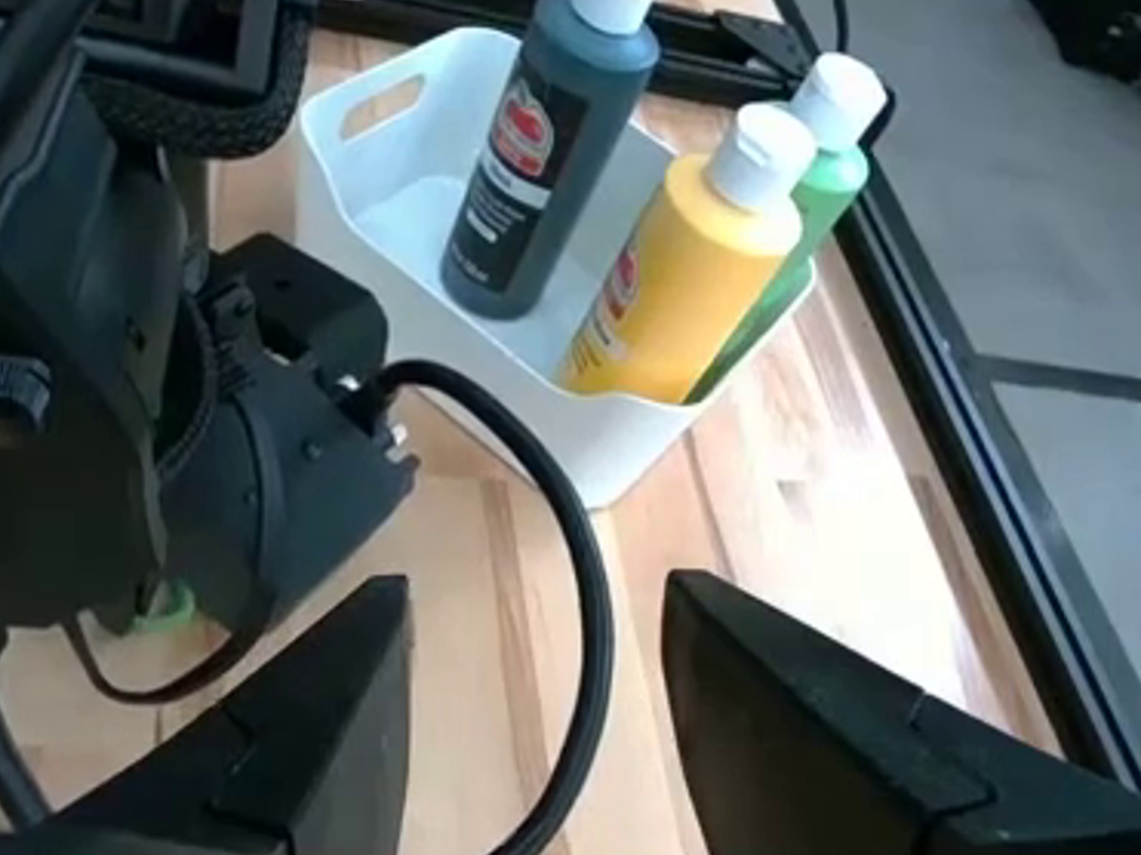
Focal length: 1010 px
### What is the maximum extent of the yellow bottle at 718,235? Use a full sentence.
The actual length of the yellow bottle at 718,235 is close to 0.104 meters.

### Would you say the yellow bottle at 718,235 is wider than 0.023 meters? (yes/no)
yes

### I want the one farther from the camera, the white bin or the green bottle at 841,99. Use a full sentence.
Of the white bin and the green bottle at 841,99, the one sitting further away is the white bin.

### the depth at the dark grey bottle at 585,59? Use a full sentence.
From where the picture was taken, the dark grey bottle at 585,59 is about 0.357 meters away.

